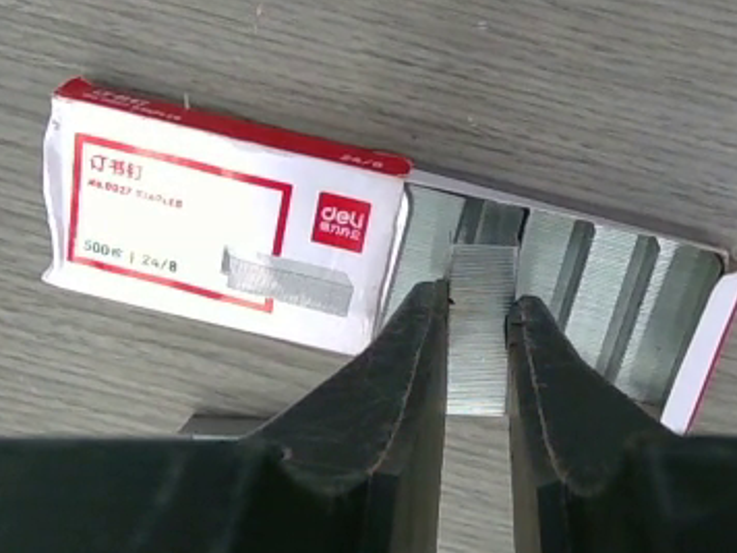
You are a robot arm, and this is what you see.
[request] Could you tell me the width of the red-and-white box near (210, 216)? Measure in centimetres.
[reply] approximately 4.0 cm
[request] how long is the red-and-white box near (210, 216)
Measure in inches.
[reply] approximately 2.7 in
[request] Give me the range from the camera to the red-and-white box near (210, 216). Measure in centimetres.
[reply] approximately 15.4 cm
